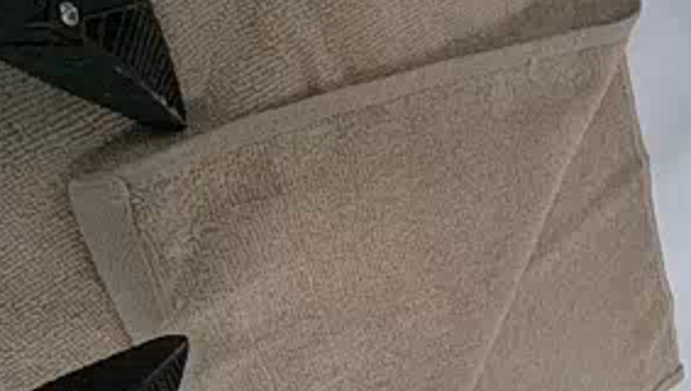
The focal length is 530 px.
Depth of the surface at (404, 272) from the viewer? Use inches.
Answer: 9.9 inches
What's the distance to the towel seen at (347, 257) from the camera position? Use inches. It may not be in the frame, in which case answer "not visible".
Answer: 9.3 inches
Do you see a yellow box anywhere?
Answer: No
